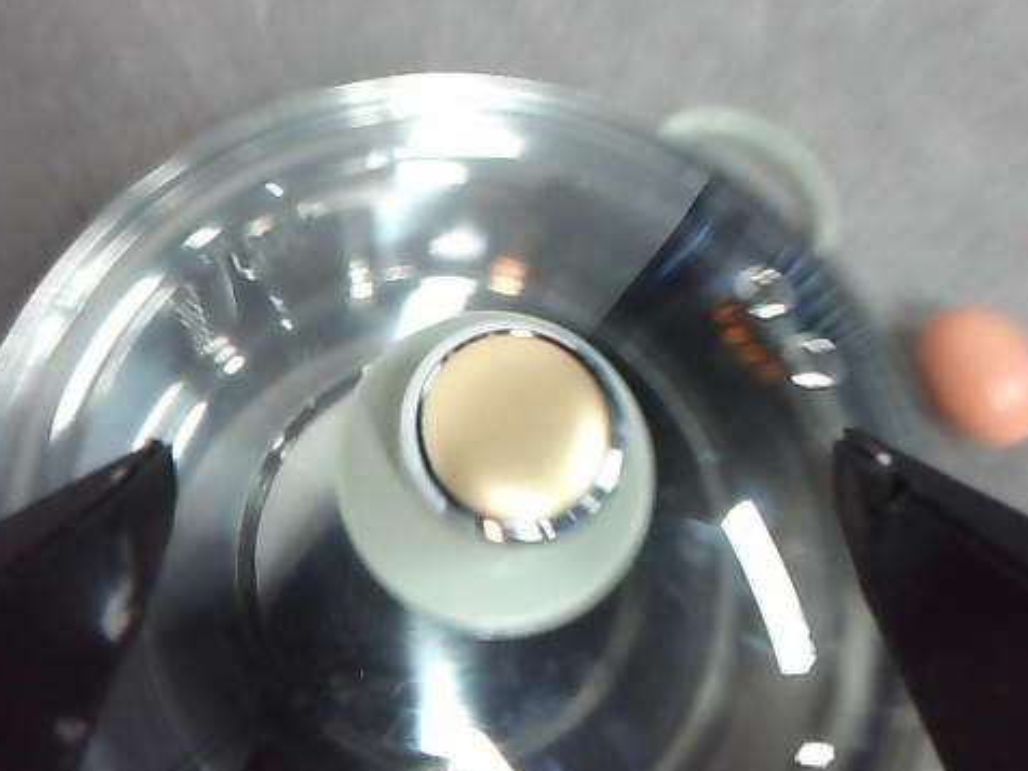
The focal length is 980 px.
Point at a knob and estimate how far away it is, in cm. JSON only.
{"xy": [515, 465], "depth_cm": 19.3}
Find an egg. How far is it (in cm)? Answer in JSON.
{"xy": [983, 376], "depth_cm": 39.7}
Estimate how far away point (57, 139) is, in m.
0.42
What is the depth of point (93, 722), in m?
0.11
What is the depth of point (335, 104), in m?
0.29
